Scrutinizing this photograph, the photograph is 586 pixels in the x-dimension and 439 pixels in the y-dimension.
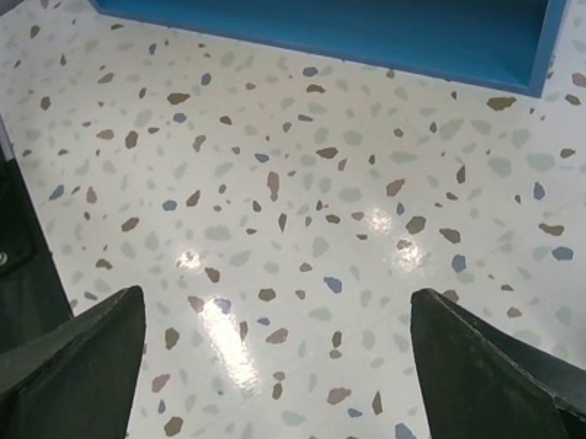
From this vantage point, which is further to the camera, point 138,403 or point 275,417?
point 138,403

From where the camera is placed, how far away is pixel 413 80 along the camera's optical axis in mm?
554

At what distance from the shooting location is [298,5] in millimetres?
615

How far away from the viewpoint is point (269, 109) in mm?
583

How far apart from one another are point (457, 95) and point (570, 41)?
0.112 meters

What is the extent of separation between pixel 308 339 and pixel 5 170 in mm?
397

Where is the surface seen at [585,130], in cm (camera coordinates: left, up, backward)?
(-25.1, 7.7, -49.6)

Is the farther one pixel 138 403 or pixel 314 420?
pixel 138 403

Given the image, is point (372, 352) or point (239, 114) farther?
point (239, 114)

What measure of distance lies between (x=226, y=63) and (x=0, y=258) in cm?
31.4

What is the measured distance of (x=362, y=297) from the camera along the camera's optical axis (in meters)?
0.492

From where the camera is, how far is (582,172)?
48.4cm

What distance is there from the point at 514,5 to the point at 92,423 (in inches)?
22.08

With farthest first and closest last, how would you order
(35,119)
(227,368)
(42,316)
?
(35,119) > (42,316) > (227,368)

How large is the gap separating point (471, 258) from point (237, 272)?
20.7 cm

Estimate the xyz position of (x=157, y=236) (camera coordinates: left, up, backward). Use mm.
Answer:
(134, -17, -562)

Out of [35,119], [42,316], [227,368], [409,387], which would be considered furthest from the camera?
[35,119]

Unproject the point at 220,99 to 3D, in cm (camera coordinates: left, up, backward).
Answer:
(7.7, 12.6, -60.3)

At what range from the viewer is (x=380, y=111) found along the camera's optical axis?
1.808ft

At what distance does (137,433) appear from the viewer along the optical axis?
49.7 cm

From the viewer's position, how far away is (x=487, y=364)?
3.72 inches

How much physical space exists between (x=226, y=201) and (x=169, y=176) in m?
0.072

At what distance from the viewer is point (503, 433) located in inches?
3.44
